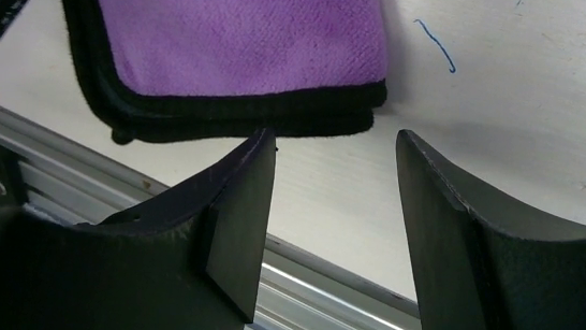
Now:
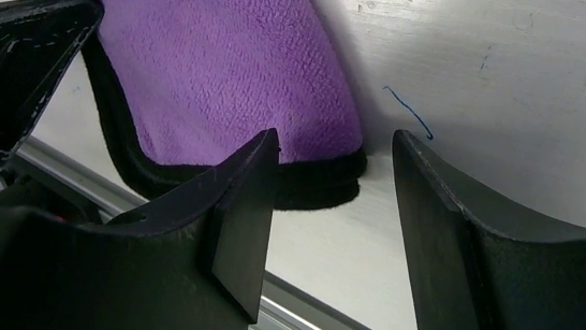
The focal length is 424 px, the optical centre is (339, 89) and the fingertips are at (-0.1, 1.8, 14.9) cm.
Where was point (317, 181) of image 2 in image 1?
[344, 105]
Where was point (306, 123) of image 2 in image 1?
[334, 49]
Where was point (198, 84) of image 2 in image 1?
[213, 4]
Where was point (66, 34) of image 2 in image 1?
out of view
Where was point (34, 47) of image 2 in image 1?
out of view
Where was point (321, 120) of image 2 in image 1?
[354, 46]
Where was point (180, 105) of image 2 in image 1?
[187, 26]
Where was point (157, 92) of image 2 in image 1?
[150, 14]
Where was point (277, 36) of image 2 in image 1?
out of view
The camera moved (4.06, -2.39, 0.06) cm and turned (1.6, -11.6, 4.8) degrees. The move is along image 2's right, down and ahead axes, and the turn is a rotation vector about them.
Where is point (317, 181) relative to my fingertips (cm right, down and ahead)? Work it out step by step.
Same point in image 1: (344, 105)
Lens distortion: small
Without the rotation = (344, 105) rotated by (-1.6, 11.6, -4.8) degrees = (433, 113)
Parallax in x = 433 - 317 = 116 px
Pixels from centre = 433 - 339 = 94 px
Depth = (focal length * move right - pixels from centre * move ahead) / parallax = (424 * 4.06 - 94 * 0.06) / 116 = (1721.44 - 5.64) / 116 = 1715.8 / 116 = 14.8 cm
Right of the camera = (x - centre x) * depth / focal length = (317 - 339) * 14.8 / 424 = -0.8 cm
Down from the camera = (y - centre y) * depth / focal length = (181 - 89) * 14.8 / 424 = 3.2 cm
From the fingertips = (right, down, depth) - fingertips = (-0.8, 3.2, 14.8) - (-0.1, 1.8, 14.9) = (-0.7, 1.4, -0.1) cm
Is that point where the fingertips would close? yes
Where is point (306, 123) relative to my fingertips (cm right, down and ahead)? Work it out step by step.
Same point in image 1: (334, 49)
Lens distortion: small
Without the rotation = (334, 49) rotated by (-1.6, 11.6, -4.8) degrees = (418, 57)
Parallax in x = 418 - 306 = 112 px
Pixels from centre = 418 - 339 = 79 px
Depth = (focal length * move right - pixels from centre * move ahead) / parallax = (424 * 4.06 - 79 * 0.06) / 112 = (1721.44 - 4.74) / 112 = 1716.7 / 112 = 15.3 cm
Right of the camera = (x - centre x) * depth / focal length = (306 - 339) * 15.3 / 424 = -1.2 cm
Down from the camera = (y - centre y) * depth / focal length = (123 - 89) * 15.3 / 424 = 1.2 cm
From the fingertips = (right, down, depth) - fingertips = (-1.2, 1.2, 15.3) - (-0.1, 1.8, 14.9) = (-1.1, -0.6, 0.4) cm
Is that point where the fingertips would close? maybe
